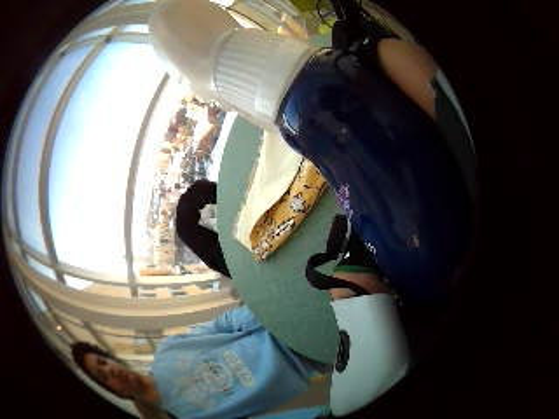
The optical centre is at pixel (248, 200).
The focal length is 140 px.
Camera-wise, the surface at column 266, row 295 or the surface at column 240, row 262, which is closer?
the surface at column 266, row 295

The surface at column 320, row 215 vs the surface at column 271, row 292: is the first one nearer the camera?
yes

Need depth of the surface at column 287, row 187 from the camera.
approximately 10.4 inches

Tell me the distance between the surface at column 287, row 187 and the surface at column 285, row 269.
approximately 6.7 inches

Given the surface at column 229, row 281 and the surface at column 285, row 269, return the one closer to the camera.
the surface at column 285, row 269

What's the straight distance from the surface at column 240, row 262 over to the surface at column 320, row 215?
approximately 10.7 inches

Distance, the surface at column 271, row 292 to the surface at column 266, row 295?
approximately 0.9 inches

